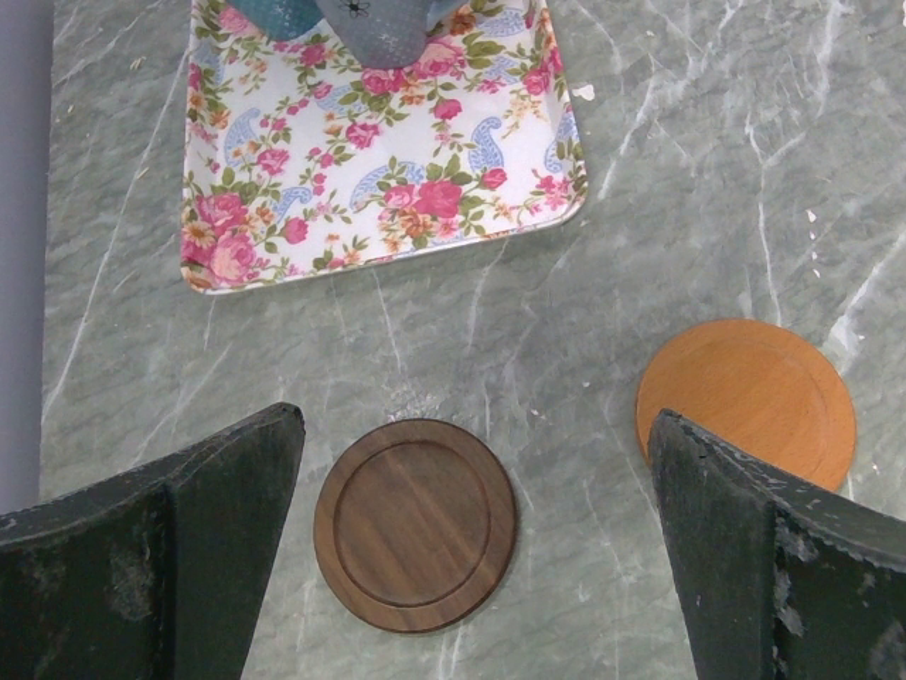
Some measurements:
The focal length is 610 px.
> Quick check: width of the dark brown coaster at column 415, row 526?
0.089 m
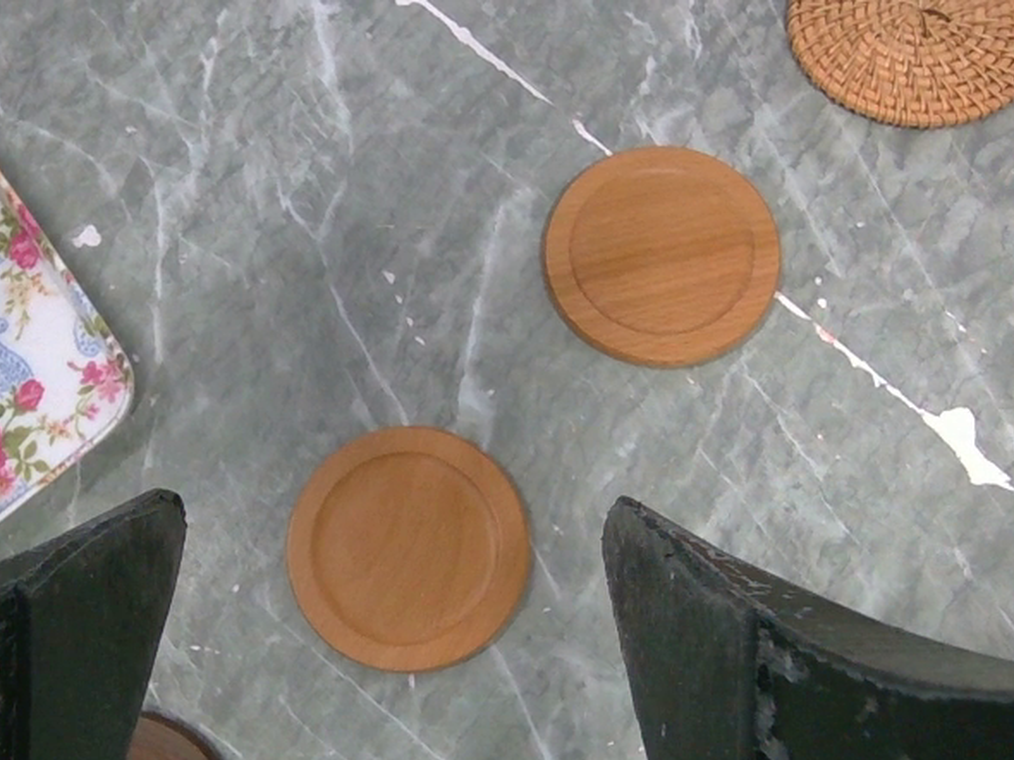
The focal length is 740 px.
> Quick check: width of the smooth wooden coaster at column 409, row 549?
0.090 m
